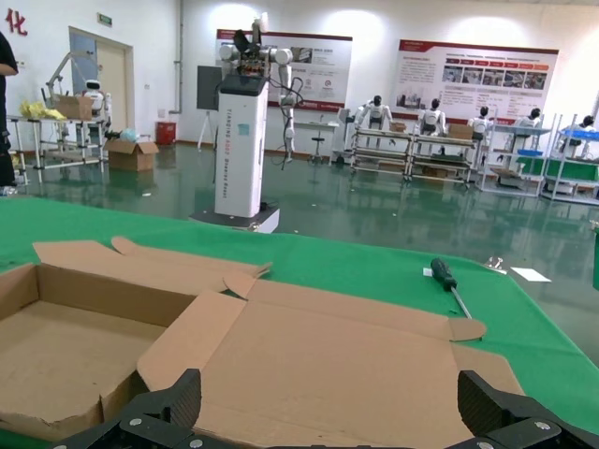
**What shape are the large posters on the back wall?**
Rectangular

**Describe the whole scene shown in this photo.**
A table with a bright cloth holds an open cardboard box and a screwdriver, with dark gripper parts at the bottom edge. Behind it is a large room with a shiny green floor, a tall white robot, and several humanoid robots near shelves and workbenches. Posters hang on the white walls, and part of a person is visible at the left edge.

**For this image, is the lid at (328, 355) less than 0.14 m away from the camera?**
No

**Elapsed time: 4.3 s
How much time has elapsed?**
4.3 s

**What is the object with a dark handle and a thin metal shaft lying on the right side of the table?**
It is a screwdriver.

